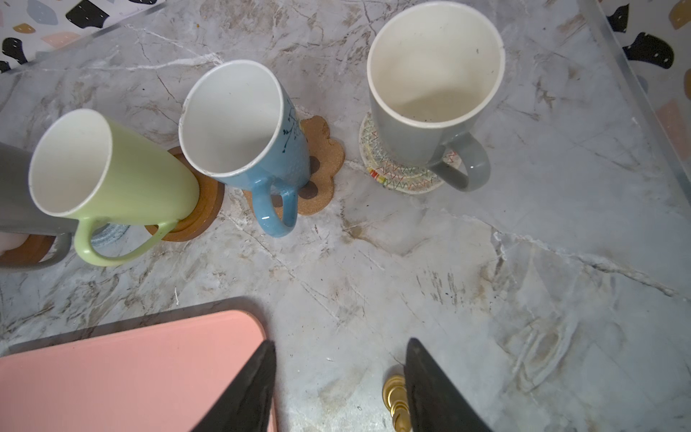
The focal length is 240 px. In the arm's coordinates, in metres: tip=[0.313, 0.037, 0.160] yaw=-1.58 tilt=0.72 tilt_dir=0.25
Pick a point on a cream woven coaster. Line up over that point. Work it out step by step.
Cream woven coaster: pixel (404, 176)
Where the gripper would land: (369, 304)
Gap right in the image ~ 0.038 m
Gap up in the image ~ 0.116 m
Image right, in the arm's axes = (cos(yaw), sin(yaw)) = (cos(-1.58), sin(-1.58)) = (-0.009, -1.000)
Image up, in the arm's axes = (-sin(yaw), cos(yaw)) = (1.000, -0.009)
Move = gap right * image right + gap up * image up = 0.038 * (-0.009, -1.000) + 0.116 * (1.000, -0.009) = (0.116, -0.039) m
Target = tip + move = (0.313, 0.037) + (0.116, -0.039) = (0.429, -0.002) m
Distance to move = sqrt(0.116**2 + (-0.039)**2) = 0.122 m
Lined up before moving (within 0.02 m)? 0.122 >= 0.02, so no
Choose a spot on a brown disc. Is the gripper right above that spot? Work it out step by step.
Brown disc: pixel (202, 212)
Where the gripper would land: (369, 304)
Gap right in the image ~ -0.185 m
Gap up in the image ~ 0.090 m
Image right, in the arm's axes = (cos(yaw), sin(yaw)) = (cos(-1.58), sin(-1.58)) = (-0.009, -1.000)
Image up, in the arm's axes = (-sin(yaw), cos(yaw)) = (1.000, -0.009)
Move = gap right * image right + gap up * image up = -0.185 * (-0.009, -1.000) + 0.090 * (1.000, -0.009) = (0.092, 0.184) m
Target = tip + move = (0.313, 0.037) + (0.092, 0.184) = (0.405, 0.221) m
Distance to move = sqrt(0.092**2 + 0.184**2) = 0.206 m
Lined up (within 0.02 m)? 0.206 >= 0.02, so no
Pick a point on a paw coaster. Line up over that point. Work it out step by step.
Paw coaster: pixel (321, 164)
Where the gripper would land: (369, 304)
Gap right in the image ~ -0.047 m
Gap up in the image ~ 0.135 m
Image right, in the arm's axes = (cos(yaw), sin(yaw)) = (cos(-1.58), sin(-1.58)) = (-0.009, -1.000)
Image up, in the arm's axes = (-sin(yaw), cos(yaw)) = (1.000, -0.009)
Move = gap right * image right + gap up * image up = -0.047 * (-0.009, -1.000) + 0.135 * (1.000, -0.009) = (0.135, 0.046) m
Target = tip + move = (0.313, 0.037) + (0.135, 0.046) = (0.448, 0.083) m
Distance to move = sqrt(0.135**2 + 0.046**2) = 0.143 m
Lined up before moving (within 0.02 m)? 0.143 >= 0.02, so no
